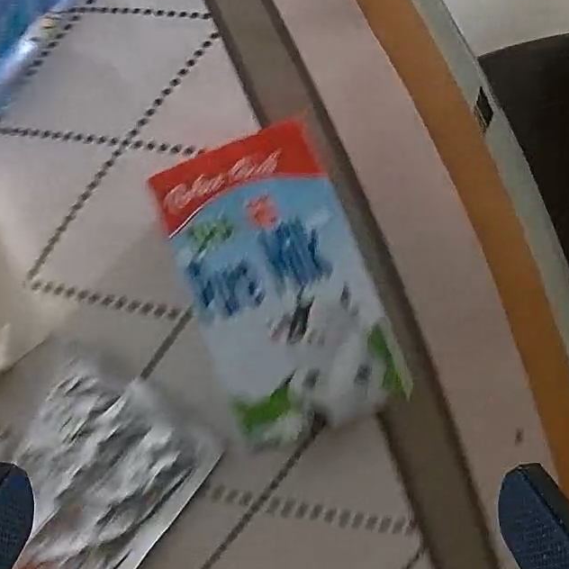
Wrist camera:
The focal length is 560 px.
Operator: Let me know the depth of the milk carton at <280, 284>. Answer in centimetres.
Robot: 15.6 cm.
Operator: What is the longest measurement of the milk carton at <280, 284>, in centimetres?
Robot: I'd say 8.8 cm.
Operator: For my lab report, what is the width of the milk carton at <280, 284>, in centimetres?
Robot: I'd put it at 5.0 cm.
